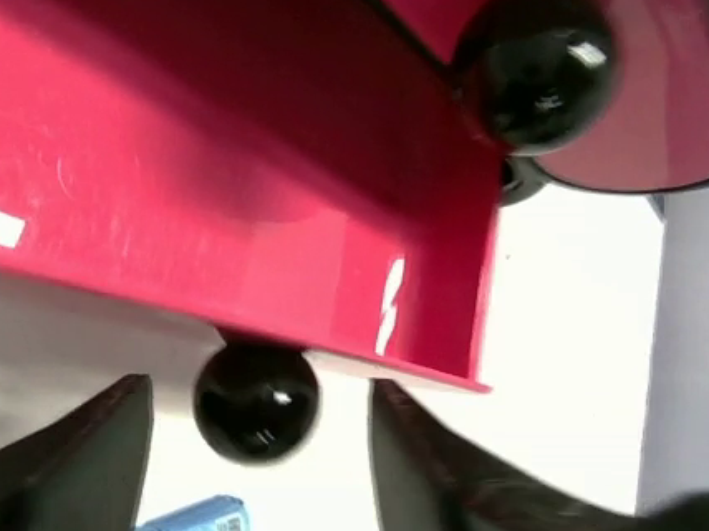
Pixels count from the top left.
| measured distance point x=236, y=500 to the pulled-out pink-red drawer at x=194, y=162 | 15 centimetres |
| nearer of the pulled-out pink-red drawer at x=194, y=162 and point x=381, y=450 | Point x=381, y=450 |
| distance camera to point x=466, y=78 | 13 centimetres |
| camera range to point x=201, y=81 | 17 centimetres |
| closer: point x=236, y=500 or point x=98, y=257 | Point x=98, y=257 |
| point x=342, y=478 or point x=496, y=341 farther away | Point x=496, y=341 |
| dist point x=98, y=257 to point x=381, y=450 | 8 centimetres |
